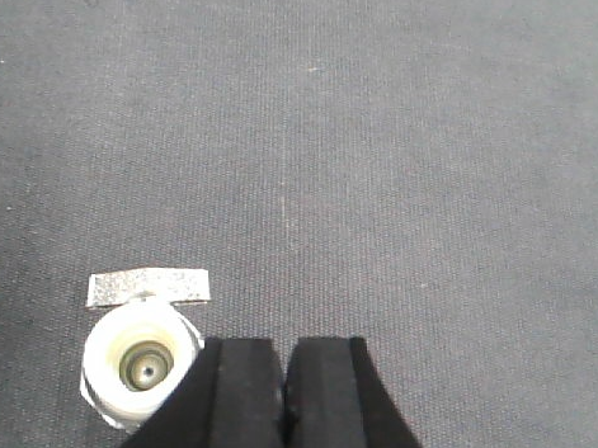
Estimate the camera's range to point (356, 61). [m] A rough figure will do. 0.38 metres.
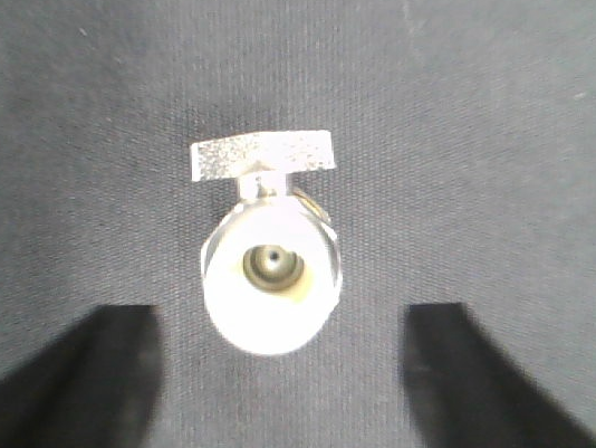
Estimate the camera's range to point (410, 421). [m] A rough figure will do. 0.23 metres.
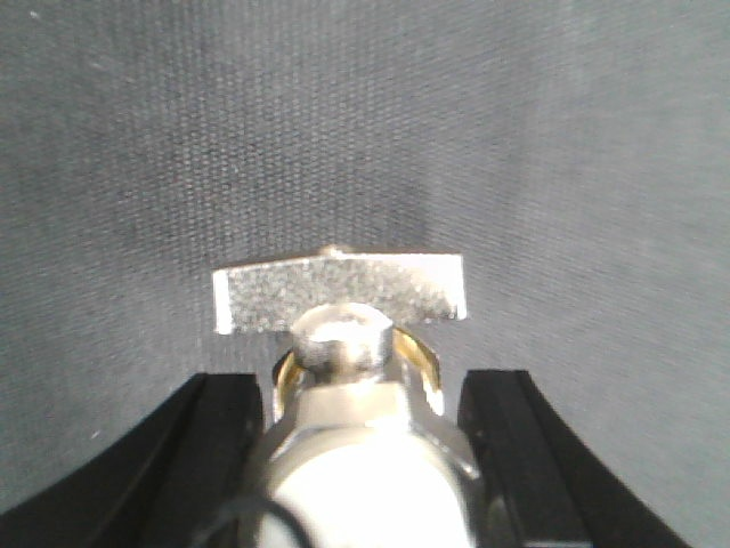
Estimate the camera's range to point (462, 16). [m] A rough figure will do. 0.15 metres.
